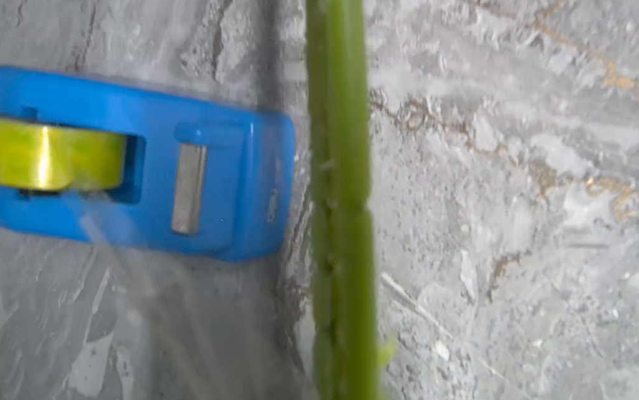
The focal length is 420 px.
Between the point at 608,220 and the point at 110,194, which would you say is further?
the point at 110,194

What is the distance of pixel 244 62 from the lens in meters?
0.161

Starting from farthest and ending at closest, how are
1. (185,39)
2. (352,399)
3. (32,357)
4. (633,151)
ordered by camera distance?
(32,357)
(185,39)
(633,151)
(352,399)

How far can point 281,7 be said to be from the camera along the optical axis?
0.498 ft

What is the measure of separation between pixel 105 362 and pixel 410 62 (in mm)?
183

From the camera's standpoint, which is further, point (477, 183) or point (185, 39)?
point (185, 39)

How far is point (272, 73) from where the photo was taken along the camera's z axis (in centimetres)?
15.6

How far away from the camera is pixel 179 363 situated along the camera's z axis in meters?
0.189

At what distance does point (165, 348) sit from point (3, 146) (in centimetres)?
9.7

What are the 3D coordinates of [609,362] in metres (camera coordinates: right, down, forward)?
(0.086, 0.045, 0.119)

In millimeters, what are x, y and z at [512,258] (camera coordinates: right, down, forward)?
(61, 17, 128)

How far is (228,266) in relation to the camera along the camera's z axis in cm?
17.4

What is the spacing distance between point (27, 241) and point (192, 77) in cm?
12.3

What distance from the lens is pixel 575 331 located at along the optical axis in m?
0.122

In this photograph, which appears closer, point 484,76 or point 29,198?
point 484,76

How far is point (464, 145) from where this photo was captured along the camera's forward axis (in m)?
0.130

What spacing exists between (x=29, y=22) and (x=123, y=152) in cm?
10.9

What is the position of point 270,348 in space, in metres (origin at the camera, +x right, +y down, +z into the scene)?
(-0.018, 0.053, 0.169)

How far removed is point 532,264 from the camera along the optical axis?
12.6 centimetres

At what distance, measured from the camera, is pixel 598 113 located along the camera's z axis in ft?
0.372

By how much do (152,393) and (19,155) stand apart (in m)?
0.110

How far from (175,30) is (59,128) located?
0.059 m

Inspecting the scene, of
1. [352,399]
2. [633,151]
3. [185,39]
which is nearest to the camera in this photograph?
[352,399]
